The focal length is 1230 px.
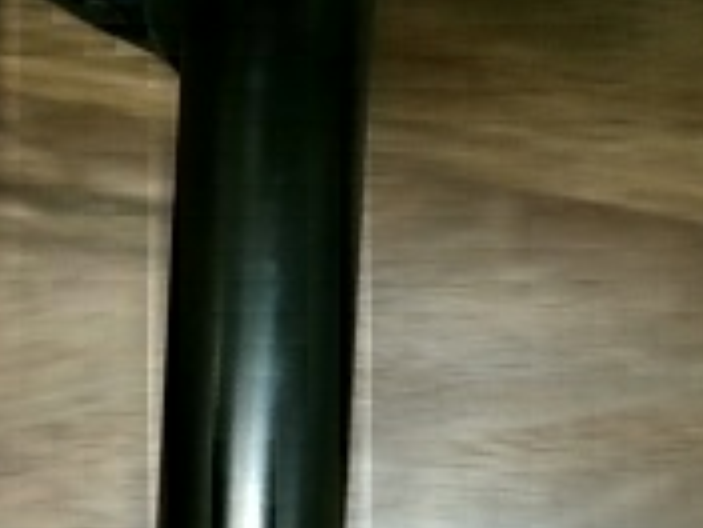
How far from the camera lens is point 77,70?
0.203 meters

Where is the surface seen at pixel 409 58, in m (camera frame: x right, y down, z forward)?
(0.009, -0.033, 0.203)

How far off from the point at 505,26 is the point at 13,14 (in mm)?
81

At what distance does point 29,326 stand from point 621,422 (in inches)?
3.83

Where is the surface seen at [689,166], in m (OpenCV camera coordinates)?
(0.054, -0.016, 0.203)

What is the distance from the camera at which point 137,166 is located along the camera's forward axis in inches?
7.95

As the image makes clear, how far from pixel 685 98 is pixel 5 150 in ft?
0.363

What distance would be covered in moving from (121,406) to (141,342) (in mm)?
11

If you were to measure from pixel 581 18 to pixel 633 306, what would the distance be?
47 millimetres

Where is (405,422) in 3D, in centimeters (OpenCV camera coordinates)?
(0.9, 2.6, 20.0)

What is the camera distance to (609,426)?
20.0 centimetres

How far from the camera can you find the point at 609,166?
0.203 metres

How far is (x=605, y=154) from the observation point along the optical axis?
0.203 m

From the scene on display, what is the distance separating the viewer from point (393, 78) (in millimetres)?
203

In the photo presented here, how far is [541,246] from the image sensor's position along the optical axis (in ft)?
0.662

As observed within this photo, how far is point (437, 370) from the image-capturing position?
7.88 inches

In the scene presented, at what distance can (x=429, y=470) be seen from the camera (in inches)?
7.84

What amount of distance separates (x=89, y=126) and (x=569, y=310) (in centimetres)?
8.4
